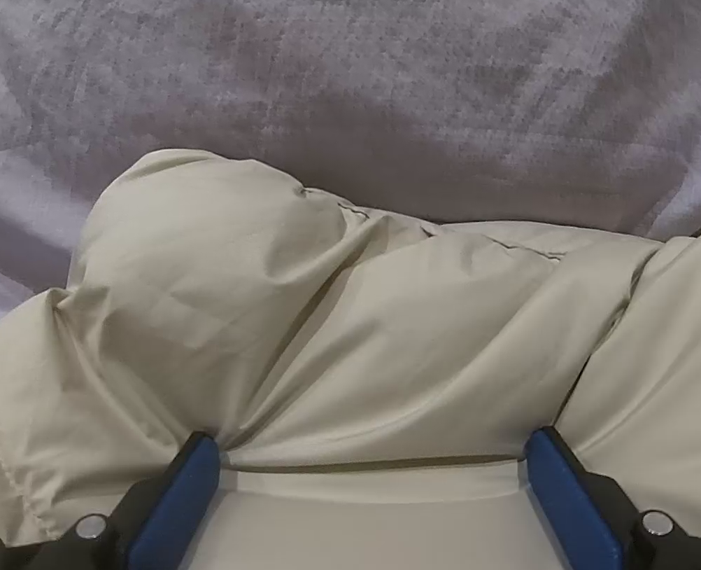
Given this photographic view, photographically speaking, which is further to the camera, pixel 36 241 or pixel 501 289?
pixel 36 241

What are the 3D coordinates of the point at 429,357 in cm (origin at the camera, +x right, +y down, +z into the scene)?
(1.9, 1.7, 10.2)

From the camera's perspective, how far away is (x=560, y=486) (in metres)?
0.084

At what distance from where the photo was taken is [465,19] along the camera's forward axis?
0.129 metres

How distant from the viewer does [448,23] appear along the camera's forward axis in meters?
0.130

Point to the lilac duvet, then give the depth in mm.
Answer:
[341,30], 134 mm

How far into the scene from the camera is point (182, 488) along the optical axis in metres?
0.085

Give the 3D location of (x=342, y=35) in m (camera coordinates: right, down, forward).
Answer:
(-0.004, -0.089, 0.135)

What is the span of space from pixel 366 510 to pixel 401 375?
0.117 feet

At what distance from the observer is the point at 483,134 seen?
14.1cm

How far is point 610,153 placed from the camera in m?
0.137

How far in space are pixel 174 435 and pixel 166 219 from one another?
0.059 meters

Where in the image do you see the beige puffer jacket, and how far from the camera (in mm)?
(376, 324), 104 mm

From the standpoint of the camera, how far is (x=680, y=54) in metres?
0.122

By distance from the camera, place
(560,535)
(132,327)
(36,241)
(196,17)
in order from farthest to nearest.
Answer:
(36,241) > (196,17) > (132,327) > (560,535)

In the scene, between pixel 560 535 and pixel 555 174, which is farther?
pixel 555 174

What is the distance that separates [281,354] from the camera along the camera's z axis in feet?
0.352

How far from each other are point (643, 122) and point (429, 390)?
13.5 centimetres

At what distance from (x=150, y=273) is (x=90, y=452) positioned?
0.049m
